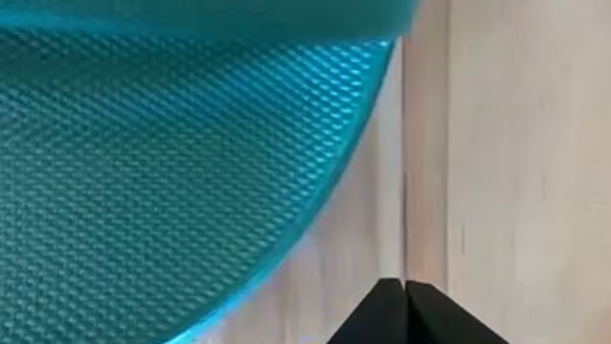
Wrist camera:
Input: From the viewpoint of this shot, is the surface at [320, 315] under 31 cm away? Yes or no?
Output: yes
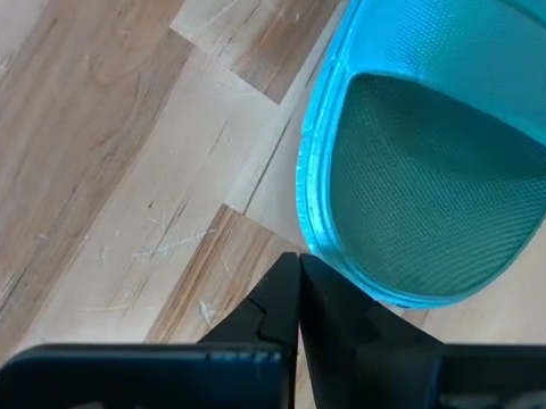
Input: From the viewpoint of this shot, is the surface at [215, 100] under 6.4 cm away? Yes or no?
Output: no
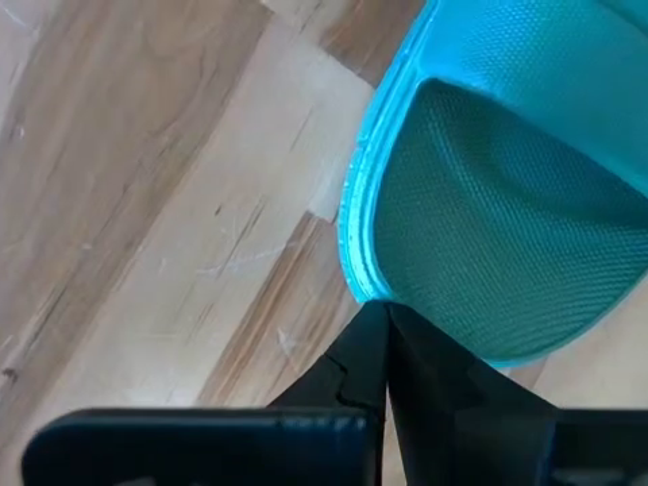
Input: From the viewpoint of this shot, is the surface at [509, 246] under 5.2 cm away? Yes or no?
Output: no
